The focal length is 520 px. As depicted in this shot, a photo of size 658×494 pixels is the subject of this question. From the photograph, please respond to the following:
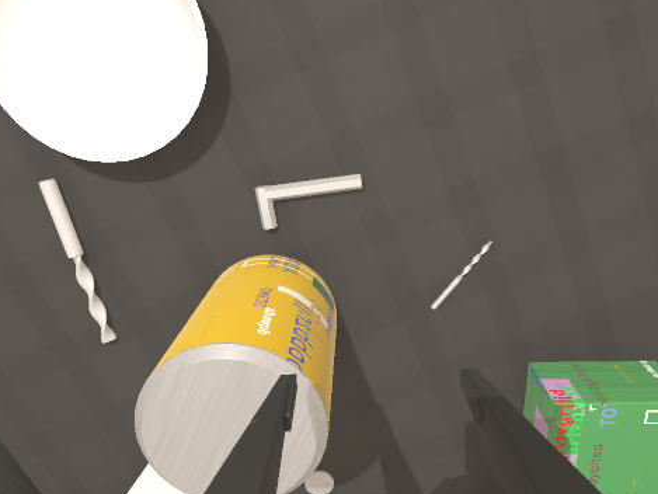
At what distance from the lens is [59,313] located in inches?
12.25

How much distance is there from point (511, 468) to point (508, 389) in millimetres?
206

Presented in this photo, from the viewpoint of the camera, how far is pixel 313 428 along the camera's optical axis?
0.197m

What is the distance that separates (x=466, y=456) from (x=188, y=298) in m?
0.200

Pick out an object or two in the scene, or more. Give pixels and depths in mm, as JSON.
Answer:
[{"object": "box", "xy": [616, 432], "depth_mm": 269}, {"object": "coin", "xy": [319, 483], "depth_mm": 338}, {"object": "can", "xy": [239, 369], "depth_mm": 191}, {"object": "hex key", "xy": [299, 190], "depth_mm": 275}, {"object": "bowl", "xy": [89, 37], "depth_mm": 261}]

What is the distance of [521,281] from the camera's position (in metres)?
0.291

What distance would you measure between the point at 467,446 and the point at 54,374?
258 mm

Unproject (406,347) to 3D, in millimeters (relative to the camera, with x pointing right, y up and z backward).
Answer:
(46, -60, -307)

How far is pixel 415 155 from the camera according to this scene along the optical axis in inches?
10.75

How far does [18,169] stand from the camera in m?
0.286

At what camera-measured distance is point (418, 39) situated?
0.256 m

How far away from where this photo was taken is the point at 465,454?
0.329 metres

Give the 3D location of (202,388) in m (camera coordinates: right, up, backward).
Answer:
(-0.046, -0.052, -0.194)

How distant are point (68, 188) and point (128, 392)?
12.6 centimetres

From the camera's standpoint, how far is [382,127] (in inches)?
10.62
